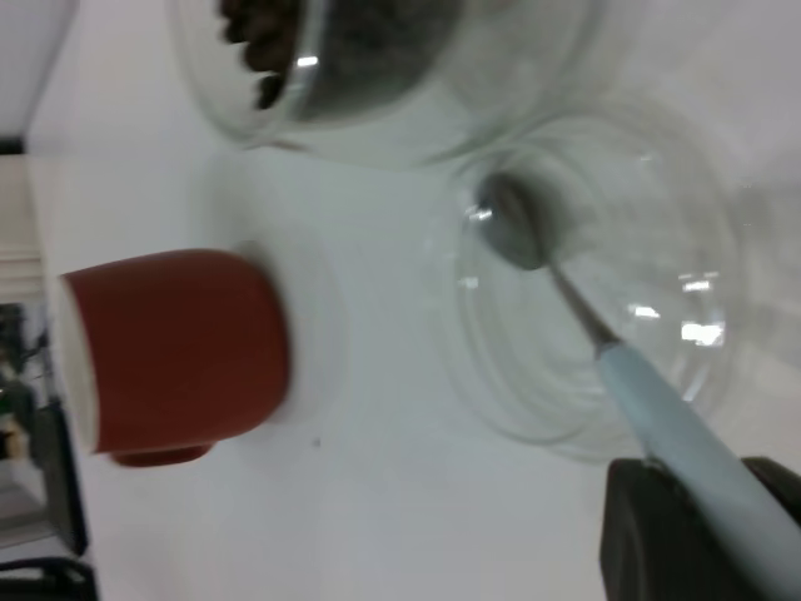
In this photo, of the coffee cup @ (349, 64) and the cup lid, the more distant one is the cup lid.
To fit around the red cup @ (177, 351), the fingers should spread 0.112 m.
